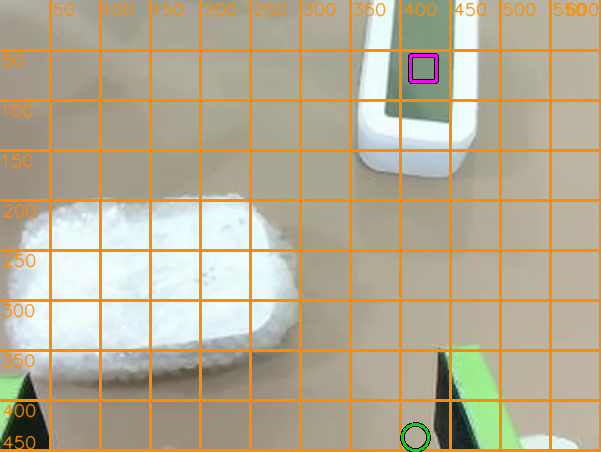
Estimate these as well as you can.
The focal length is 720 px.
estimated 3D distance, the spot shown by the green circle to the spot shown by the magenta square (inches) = 8.6
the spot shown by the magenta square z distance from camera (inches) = 17.0
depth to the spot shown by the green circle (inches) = 15.5
